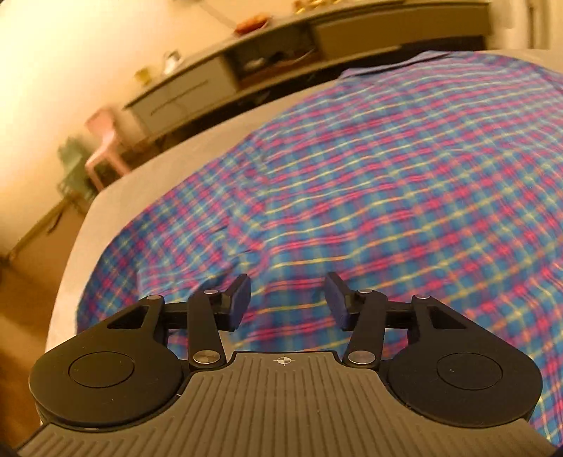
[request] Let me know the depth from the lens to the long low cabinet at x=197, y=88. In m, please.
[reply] 1.27 m
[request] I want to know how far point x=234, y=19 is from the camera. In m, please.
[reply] 1.24 m
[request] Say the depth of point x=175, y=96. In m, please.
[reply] 1.28 m
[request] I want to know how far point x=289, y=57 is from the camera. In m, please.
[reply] 1.32 m
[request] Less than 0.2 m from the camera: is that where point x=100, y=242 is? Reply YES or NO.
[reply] NO
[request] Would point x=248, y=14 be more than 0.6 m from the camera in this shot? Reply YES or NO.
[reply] YES
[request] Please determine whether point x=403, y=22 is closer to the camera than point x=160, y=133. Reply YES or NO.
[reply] YES
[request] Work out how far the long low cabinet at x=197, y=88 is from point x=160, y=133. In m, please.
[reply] 0.39 m
